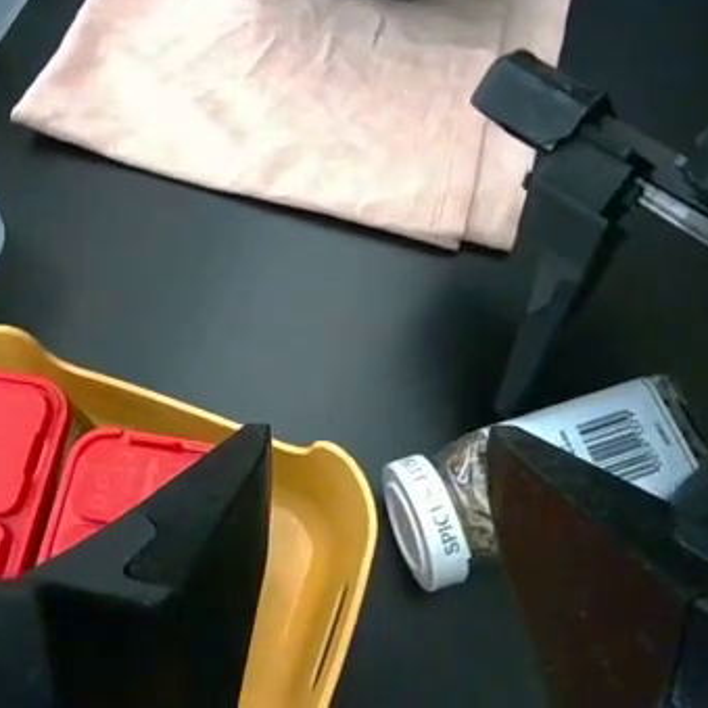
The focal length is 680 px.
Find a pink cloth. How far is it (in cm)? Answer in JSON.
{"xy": [255, 82], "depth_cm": 33.7}
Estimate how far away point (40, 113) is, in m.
0.32
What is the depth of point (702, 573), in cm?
6.0
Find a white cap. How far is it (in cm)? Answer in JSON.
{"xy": [422, 510], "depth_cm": 21.5}
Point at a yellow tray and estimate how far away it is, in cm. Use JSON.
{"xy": [324, 521], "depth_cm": 24.4}
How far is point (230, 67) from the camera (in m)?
0.34
